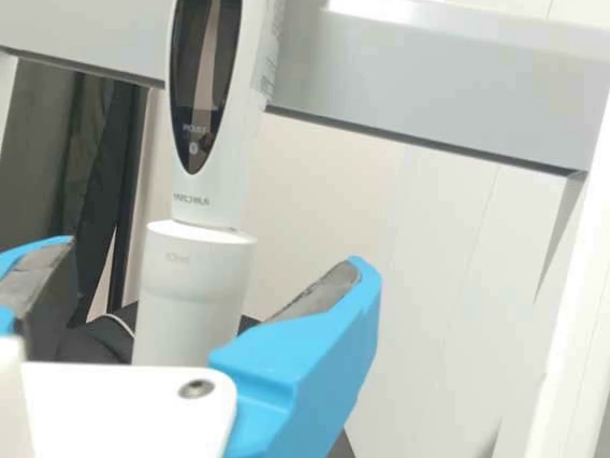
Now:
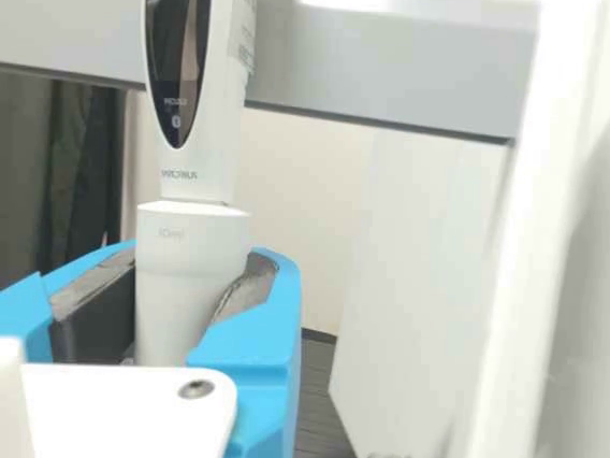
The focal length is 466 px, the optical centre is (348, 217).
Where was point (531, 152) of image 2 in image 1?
[601, 187]
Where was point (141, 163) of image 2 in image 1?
[156, 161]
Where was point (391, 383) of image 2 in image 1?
[409, 406]
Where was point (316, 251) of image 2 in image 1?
[325, 259]
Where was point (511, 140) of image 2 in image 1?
[580, 173]
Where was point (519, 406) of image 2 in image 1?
[574, 455]
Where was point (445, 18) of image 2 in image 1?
[516, 44]
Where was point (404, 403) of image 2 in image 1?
[422, 429]
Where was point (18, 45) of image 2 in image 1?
[71, 43]
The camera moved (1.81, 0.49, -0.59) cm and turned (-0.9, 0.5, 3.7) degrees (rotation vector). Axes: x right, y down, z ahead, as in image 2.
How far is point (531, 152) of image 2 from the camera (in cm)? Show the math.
In image 1: (601, 187)
Lens distortion: small
Corrected for the turn = (601, 187) rotated by (0.9, -0.5, -3.7) degrees = (593, 164)
Shift in x = 593 - 531 = 62 px
Pixels from centre = 593 - 348 = 245 px
Depth = (focal length * move right - pixels from centre * move ahead) / shift = (466 * 1.81 - 245 * (-0.59)) / 62 = (843.46 - (-144.55)) / 62 = 988.01 / 62 = 15.9 cm
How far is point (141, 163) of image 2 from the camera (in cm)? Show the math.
In image 1: (156, 161)
Lens distortion: small
Corrected for the turn = (156, 161) rotated by (0.9, -0.5, -3.7) degrees = (147, 166)
Shift in x = 147 - 141 = 6 px, too small to triangulate
Depth by eye: about 112.9 cm
